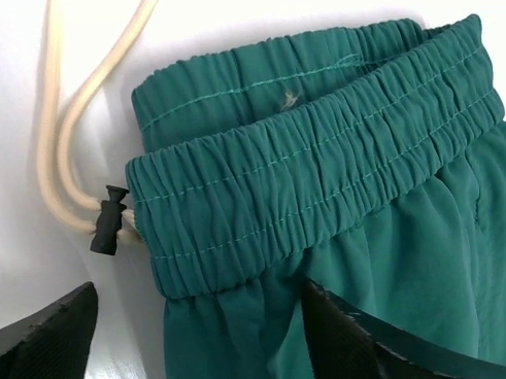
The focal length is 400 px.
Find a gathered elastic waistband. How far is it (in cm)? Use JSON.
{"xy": [279, 139], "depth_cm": 12.8}
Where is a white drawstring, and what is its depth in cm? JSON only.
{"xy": [51, 151], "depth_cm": 13.6}
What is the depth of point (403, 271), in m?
0.156
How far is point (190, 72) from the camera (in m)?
0.137
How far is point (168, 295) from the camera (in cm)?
13.0
